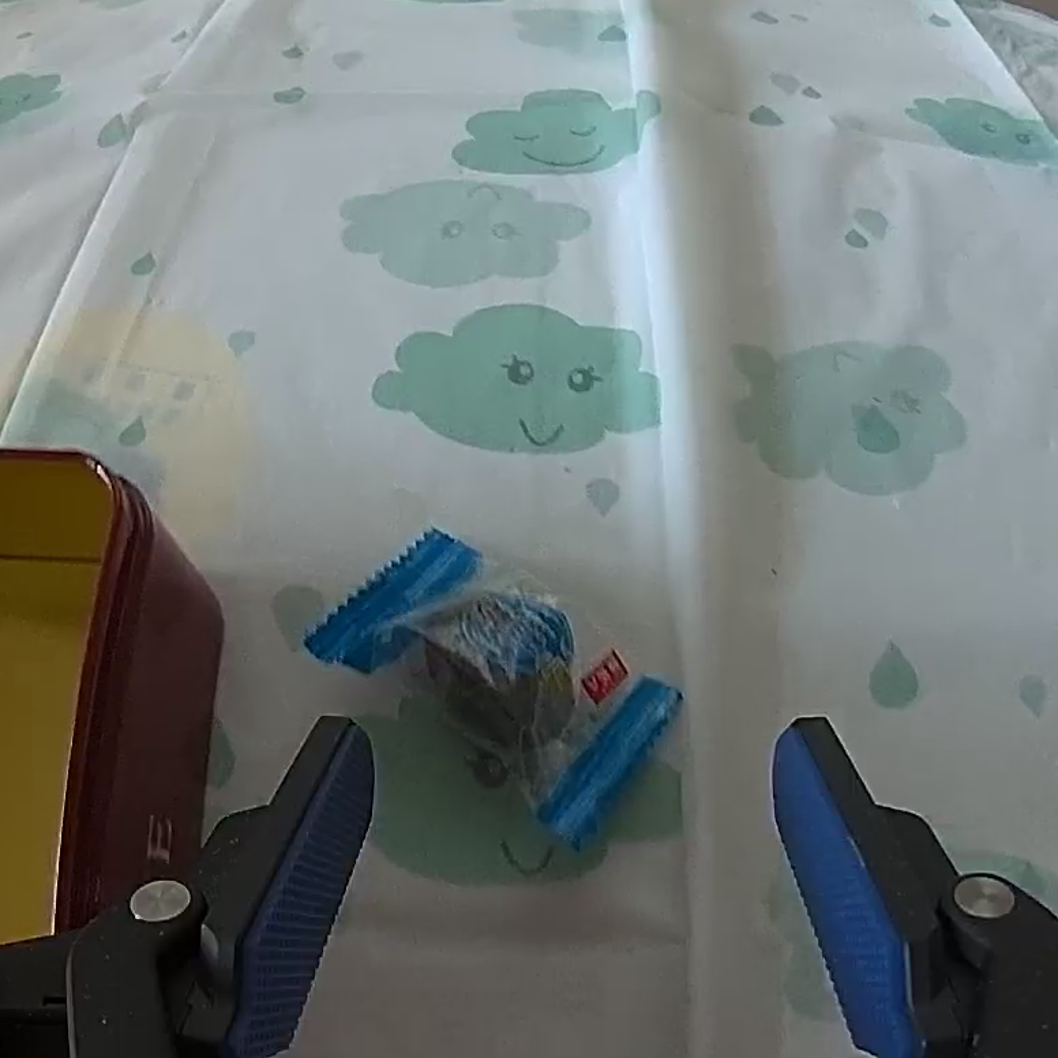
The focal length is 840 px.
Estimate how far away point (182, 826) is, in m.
0.133
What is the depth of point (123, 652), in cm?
11.5
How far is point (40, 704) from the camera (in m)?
0.151
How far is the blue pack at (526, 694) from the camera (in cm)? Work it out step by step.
Physical size ≈ 6.2 cm
Opposite edges: (371, 578), (634, 775)
Size in pixels = √((634 - 371)² + (775 - 578)²) = 329 px
Depth = focal length · physical size / size in pixels = 840 · 6.2 / 329 = 15.8 cm
